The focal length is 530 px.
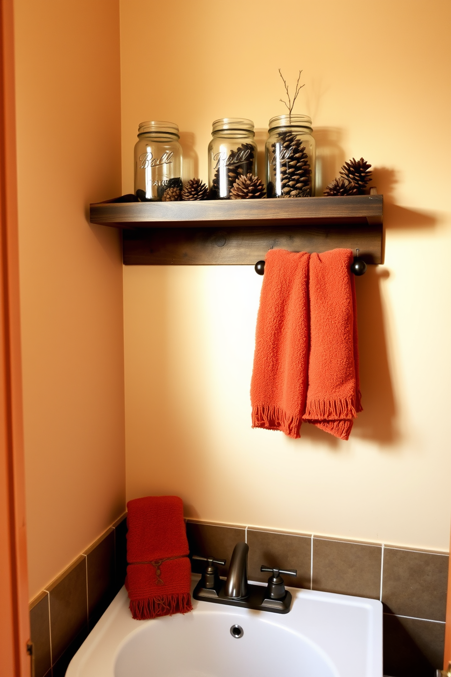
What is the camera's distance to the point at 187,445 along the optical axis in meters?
1.51

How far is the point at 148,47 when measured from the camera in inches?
55.9

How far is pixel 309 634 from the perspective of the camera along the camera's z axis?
4.17 feet

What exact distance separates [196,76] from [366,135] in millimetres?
469

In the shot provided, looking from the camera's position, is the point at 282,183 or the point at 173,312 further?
the point at 173,312

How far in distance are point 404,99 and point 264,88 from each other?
0.35 meters

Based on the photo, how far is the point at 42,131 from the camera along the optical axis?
1121 mm

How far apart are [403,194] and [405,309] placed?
28cm

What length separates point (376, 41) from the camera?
1271mm

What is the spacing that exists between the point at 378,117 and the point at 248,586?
123 cm

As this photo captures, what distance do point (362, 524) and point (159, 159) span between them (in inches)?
42.2

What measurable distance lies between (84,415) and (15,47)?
2.67 ft

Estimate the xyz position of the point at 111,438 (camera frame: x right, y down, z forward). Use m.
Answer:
(-0.32, 0.28, 1.48)

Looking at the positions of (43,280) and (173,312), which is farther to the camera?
(173,312)

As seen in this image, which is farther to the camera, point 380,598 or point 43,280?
point 380,598

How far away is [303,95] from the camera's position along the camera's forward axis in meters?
1.33

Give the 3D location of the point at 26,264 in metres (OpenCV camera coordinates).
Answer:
(-0.40, -0.15, 1.08)

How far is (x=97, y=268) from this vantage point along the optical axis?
1.37m

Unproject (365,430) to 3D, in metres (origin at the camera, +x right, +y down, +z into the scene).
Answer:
(0.36, 0.24, 1.37)

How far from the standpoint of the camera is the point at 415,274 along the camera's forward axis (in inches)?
51.2

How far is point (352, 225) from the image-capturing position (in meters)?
1.32
